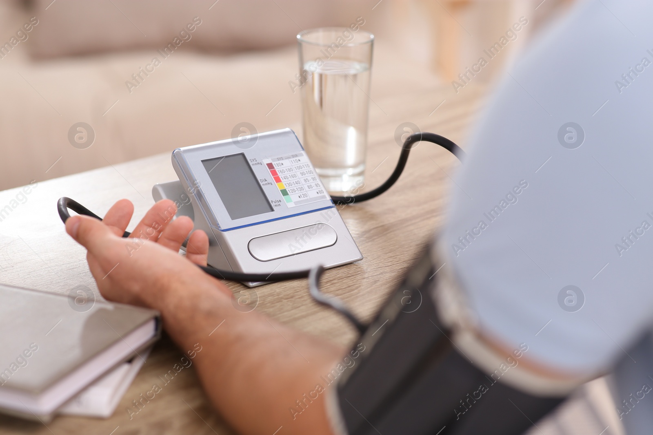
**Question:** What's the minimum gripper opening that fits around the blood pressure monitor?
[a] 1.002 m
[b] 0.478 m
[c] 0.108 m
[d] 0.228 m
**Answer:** c

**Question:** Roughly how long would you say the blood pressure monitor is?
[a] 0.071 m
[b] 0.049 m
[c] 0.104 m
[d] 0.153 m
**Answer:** d

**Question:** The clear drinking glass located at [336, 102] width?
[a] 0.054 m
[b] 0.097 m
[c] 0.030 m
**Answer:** a

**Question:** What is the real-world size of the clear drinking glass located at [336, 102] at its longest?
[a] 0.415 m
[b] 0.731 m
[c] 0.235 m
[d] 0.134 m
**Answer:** d

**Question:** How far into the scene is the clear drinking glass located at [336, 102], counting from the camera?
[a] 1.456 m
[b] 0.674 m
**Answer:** b

